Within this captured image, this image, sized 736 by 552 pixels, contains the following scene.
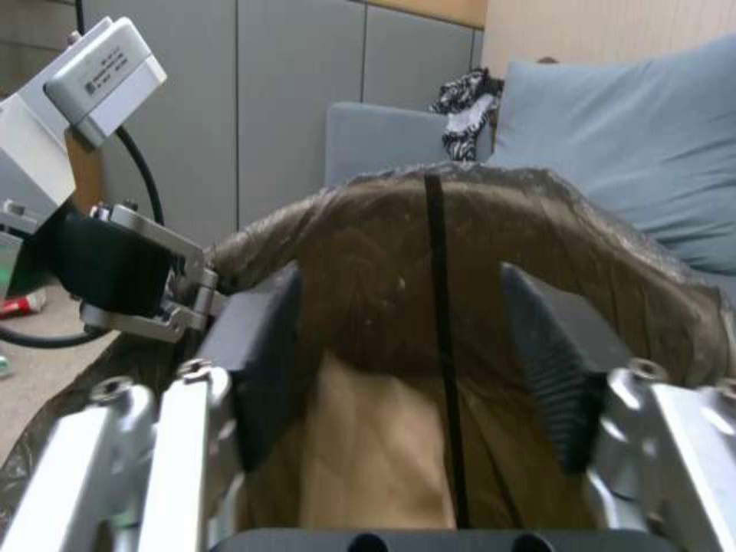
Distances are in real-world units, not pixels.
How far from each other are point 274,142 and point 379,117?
47.7 centimetres

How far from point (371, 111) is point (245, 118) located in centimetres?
54.5

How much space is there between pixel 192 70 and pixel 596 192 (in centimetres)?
149.9

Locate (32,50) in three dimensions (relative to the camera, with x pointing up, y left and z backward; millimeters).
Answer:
(652, 1298, -1433)

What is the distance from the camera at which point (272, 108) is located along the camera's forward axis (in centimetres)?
163.8

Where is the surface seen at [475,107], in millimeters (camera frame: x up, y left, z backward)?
(548, -456, -1622)

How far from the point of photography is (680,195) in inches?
31.83

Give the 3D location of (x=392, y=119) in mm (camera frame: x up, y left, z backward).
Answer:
(515, -98, -1637)

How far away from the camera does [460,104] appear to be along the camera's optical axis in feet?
5.535

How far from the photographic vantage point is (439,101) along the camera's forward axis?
5.661 ft

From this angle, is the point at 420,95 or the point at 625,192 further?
the point at 420,95

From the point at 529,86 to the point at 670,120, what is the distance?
0.377 m

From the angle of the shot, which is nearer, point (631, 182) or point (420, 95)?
point (631, 182)

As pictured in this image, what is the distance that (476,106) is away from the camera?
5.318 ft

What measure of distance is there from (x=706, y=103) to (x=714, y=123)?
0.040m

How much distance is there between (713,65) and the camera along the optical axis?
833 mm

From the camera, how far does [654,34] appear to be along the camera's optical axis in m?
1.044

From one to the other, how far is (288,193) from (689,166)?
1.412 meters

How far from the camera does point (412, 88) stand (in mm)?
1772

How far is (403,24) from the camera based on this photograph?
1.708 m
